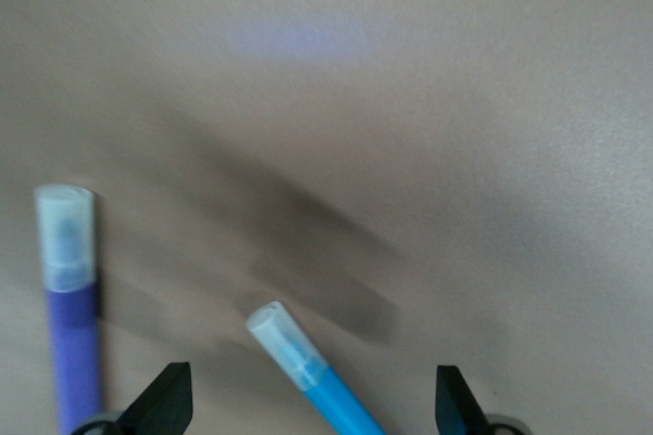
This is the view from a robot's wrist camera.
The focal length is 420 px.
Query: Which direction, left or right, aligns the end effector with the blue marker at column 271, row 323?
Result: left
